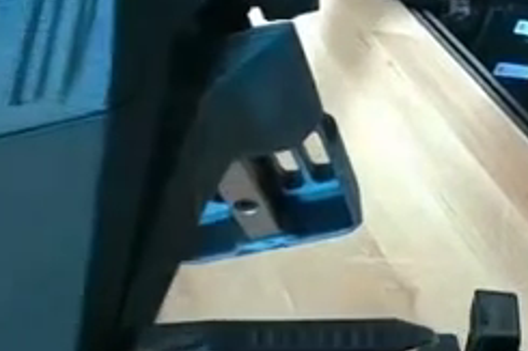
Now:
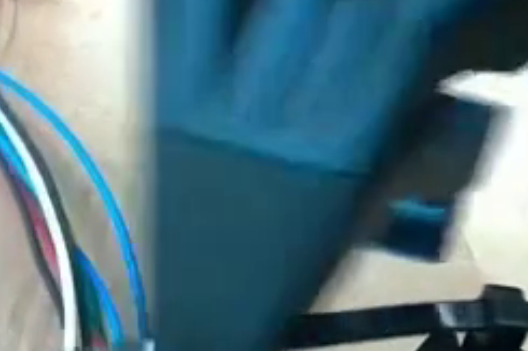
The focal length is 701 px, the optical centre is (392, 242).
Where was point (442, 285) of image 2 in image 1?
[351, 288]
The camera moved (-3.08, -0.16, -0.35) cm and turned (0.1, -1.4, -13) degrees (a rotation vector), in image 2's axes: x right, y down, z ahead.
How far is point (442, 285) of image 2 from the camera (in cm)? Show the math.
Match in image 1: (351, 288)
Lens distortion: small
With the camera's turn undone = (351, 288) rotated by (-0.1, 1.4, 13) degrees = (359, 281)
Parallax in x = 359 - 442 = -83 px
Pixels from centre = 359 - 392 = -33 px
Depth = (focal length * move right - pixels from centre * move ahead) / parallax = (701 * (-3.08) - (-33) * (-0.35)) / (-83) = (-2159.08 - 11.55) / (-83) = -2170.63 / (-83) = 26.2 cm
